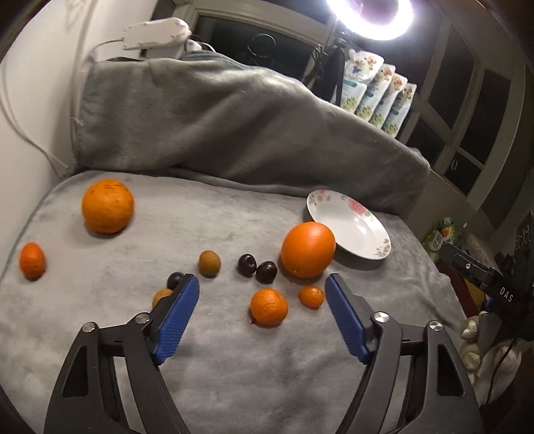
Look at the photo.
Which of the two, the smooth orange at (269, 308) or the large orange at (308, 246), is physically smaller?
The smooth orange
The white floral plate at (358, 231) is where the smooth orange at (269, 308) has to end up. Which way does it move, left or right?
Right
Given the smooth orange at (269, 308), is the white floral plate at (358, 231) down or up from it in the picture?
Up
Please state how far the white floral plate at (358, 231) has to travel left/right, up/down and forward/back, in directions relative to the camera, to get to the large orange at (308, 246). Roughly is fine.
136 mm left, 9 mm down, 146 mm back
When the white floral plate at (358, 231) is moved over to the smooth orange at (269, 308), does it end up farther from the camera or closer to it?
Closer
